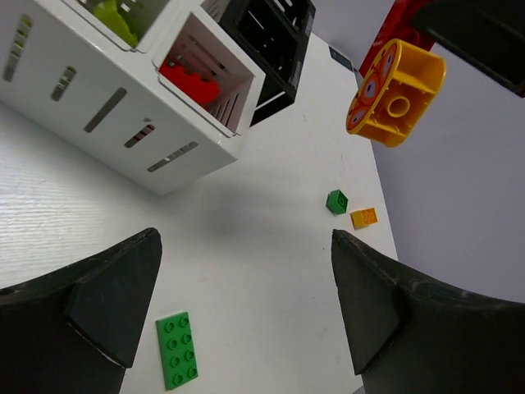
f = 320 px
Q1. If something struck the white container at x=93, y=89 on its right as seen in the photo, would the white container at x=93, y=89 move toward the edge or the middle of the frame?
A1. The edge

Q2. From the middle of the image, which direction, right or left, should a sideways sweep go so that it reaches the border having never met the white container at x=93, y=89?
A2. Right

